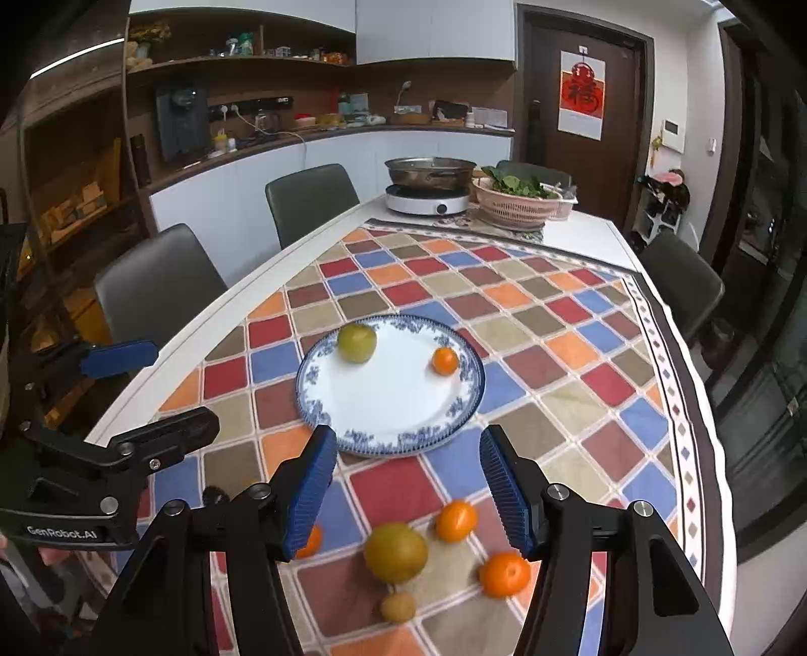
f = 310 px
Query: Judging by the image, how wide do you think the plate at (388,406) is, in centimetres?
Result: ~21.4 cm
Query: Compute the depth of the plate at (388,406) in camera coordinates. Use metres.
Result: ~0.333 m
